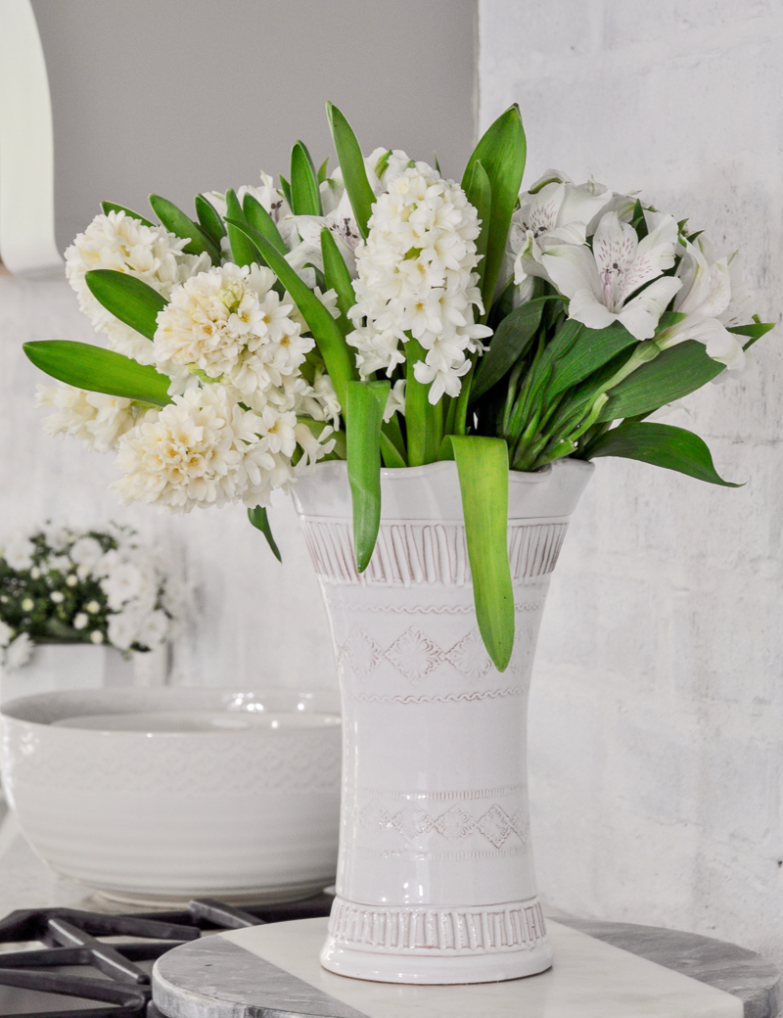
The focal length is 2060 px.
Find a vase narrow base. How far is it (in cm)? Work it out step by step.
Position in the image: (436, 964)
Opposite edges: (322, 964), (550, 966)
Size in pixels = √((550 - 322)² + (966 - 964)²) = 228 px
Actual size ≈ 12.7 cm
Depth = focal length · actual size / size in pixels = 2060 · 12.7 / 228 = 114.7 cm
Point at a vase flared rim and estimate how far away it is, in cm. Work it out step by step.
Position in the image: (450, 466)
Opposite edges: (303, 475), (592, 468)
Size in pixels = √((592 - 303)² + (475 - 468)²) = 289 px
Actual size ≈ 15.9 cm
Depth = focal length · actual size / size in pixels = 2060 · 15.9 / 289 = 113.3 cm
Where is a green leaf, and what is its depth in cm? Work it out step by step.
Position in the image: (487, 538)
Opposite edges: (478, 435), (502, 670)
Size in pixels = √((502 - 478)² + (670 - 435)²) = 236 px
Actual size ≈ 12.4 cm
Depth = focal length · actual size / size in pixels = 2060 · 12.4 / 236 = 108.2 cm
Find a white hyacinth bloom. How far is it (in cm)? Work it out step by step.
Position in the image: (419, 281)
Opposite edges: (421, 162), (431, 401)
Size in pixels = √((431 - 421)² + (401 - 162)²) = 239 px
Actual size ≈ 12.2 cm
Depth = focal length · actual size / size in pixels = 2060 · 12.2 / 239 = 105.2 cm
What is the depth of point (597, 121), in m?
1.483
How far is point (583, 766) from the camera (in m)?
1.510
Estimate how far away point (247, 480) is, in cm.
109.6
